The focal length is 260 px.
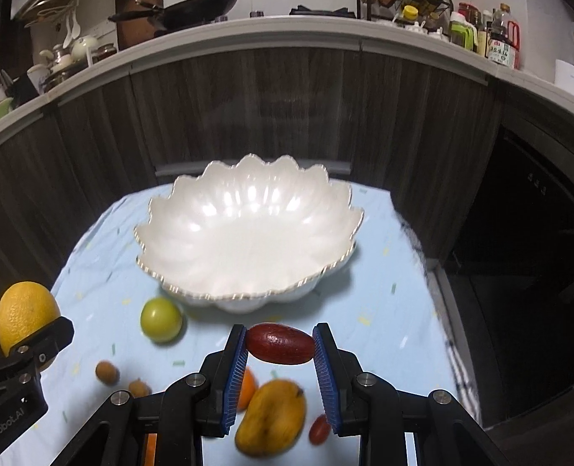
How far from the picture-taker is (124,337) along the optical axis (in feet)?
0.79

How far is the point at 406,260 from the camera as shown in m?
0.32

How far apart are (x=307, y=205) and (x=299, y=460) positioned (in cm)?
32.7

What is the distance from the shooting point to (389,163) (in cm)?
65.0

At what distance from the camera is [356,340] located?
0.24 metres

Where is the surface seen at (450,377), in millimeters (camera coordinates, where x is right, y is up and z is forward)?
(168, -139, 192)

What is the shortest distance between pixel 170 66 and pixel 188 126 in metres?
0.18

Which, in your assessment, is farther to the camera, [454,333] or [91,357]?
[454,333]

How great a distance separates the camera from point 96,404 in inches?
6.74

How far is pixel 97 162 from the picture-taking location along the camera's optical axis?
0.69 metres

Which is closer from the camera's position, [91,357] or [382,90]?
[91,357]

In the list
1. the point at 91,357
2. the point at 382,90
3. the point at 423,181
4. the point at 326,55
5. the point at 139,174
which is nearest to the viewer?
the point at 91,357

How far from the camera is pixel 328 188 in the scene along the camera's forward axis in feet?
1.21

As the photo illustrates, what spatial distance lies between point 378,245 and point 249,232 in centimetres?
18.2

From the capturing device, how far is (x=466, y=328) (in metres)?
0.62

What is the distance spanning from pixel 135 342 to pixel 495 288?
0.78 m

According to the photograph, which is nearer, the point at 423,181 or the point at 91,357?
the point at 91,357

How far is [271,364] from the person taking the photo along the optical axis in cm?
22.6

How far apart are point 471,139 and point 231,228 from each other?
0.67m

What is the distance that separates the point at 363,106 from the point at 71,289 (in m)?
0.70

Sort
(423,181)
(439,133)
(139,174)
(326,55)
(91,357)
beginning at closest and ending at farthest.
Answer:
(91,357)
(326,55)
(439,133)
(423,181)
(139,174)

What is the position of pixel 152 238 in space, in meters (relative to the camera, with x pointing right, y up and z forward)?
(-0.173, -0.004, 0.302)

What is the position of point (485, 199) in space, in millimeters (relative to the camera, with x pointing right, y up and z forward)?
(565, 116, 578)
